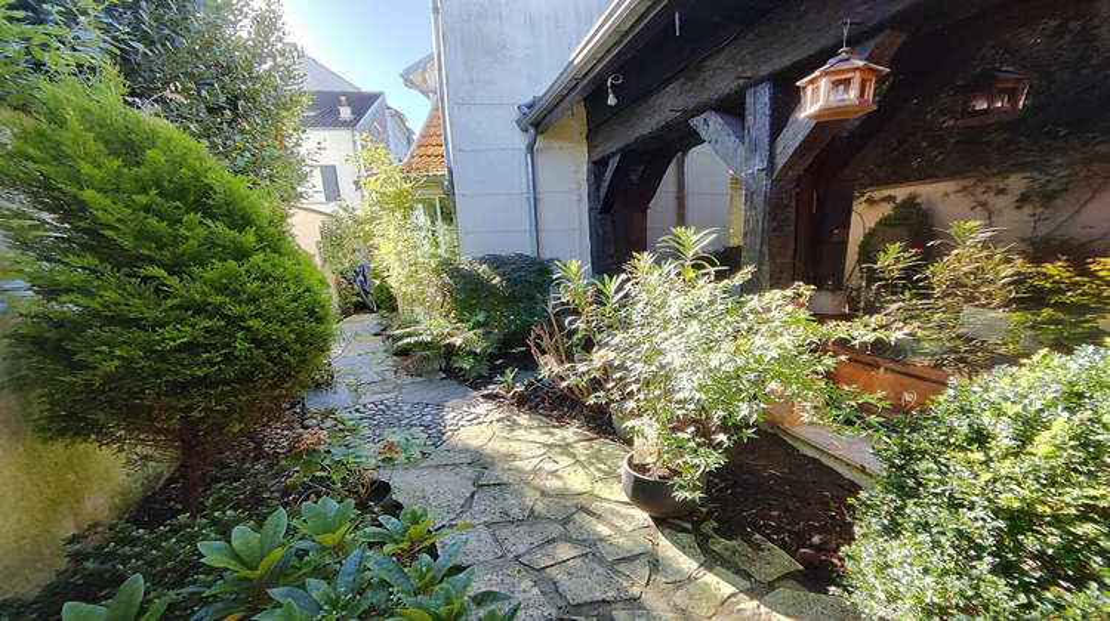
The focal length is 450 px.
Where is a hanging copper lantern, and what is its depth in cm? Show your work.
Location: (841, 86)
Endpoints: (802, 117), (870, 62)
Size in the image = sqrt((870 - 802)^2 + (117 - 62)^2) = 87 px
Real size ≈ 30.1 cm
Distance from the camera = focal length * real size / size in the image = 450 * 30.1 / 87 = 155.7 cm
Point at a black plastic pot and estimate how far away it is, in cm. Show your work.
Location: (654, 494)
Endpoints: (620, 478), (691, 510)
Size in the image = sqrt((691 - 620)^2 + (510 - 478)^2) = 78 px
Real size ≈ 30.8 cm
Distance from the camera = focal length * real size / size in the image = 450 * 30.8 / 78 = 177.7 cm
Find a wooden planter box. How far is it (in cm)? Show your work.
Location: (872, 380)
Endpoints: (767, 408), (947, 373)
Size in the image = sqrt((947 - 767)^2 + (408 - 373)^2) = 183 px
Real size ≈ 84.4 cm
Distance from the camera = focal length * real size / size in the image = 450 * 84.4 / 183 = 207.5 cm
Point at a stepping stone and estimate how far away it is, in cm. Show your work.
Location: (755, 558)
Endpoints: (709, 541), (801, 569)
Size in the image = sqrt((801 - 709)^2 + (569 - 541)^2) = 96 px
Real size ≈ 34.0 cm
Distance from the camera = focal length * real size / size in the image = 450 * 34.0 / 96 = 159.4 cm
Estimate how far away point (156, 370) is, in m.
1.370
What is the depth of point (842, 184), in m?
2.281
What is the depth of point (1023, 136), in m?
1.659
